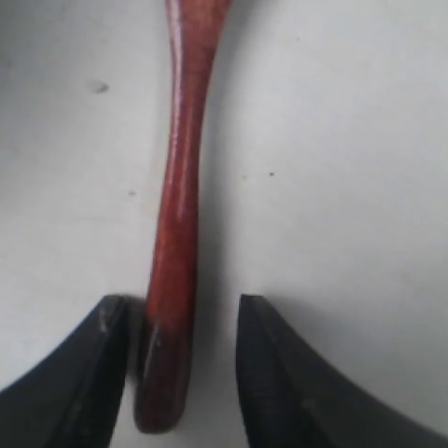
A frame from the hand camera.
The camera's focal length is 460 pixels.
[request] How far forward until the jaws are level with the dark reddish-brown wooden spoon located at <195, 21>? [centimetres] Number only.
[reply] 0.8
